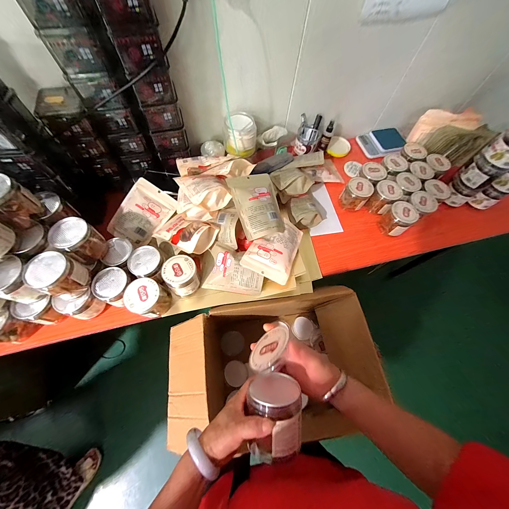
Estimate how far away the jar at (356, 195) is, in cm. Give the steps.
Edge pixels: (367, 179), (343, 209)
Physical span ≈ 12.9 cm
Span in the image = sqrt((367 - 343)^2 + (209 - 179)^2) = 38 px
Focal length ≈ 220 px
Distance = focal length * physical span / span in the image = 220 * 12.9 / 38 = 74.7 cm
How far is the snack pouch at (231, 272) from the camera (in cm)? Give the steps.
Edge pixels: (202, 267), (263, 277)
Physical span ≈ 17.1 cm
Span in the image = sqrt((263 - 202)^2 + (277 - 267)^2) = 62 px
Distance = focal length * physical span / span in the image = 220 * 17.1 / 62 = 60.7 cm
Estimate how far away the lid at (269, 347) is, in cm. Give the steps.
Edge pixels: (278, 322), (261, 372)
Physical span ≈ 8.6 cm
Span in the image = sqrt((278 - 261)^2 + (372 - 322)^2) = 53 px
Distance = focal length * physical span / span in the image = 220 * 8.6 / 53 = 35.7 cm
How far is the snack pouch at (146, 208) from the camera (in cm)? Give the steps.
Edge pixels: (150, 182), (114, 236)
Physical span ≈ 19.1 cm
Span in the image = sqrt((150 - 114)^2 + (236 - 182)^2) = 65 px
Distance = focal length * physical span / span in the image = 220 * 19.1 / 65 = 64.6 cm
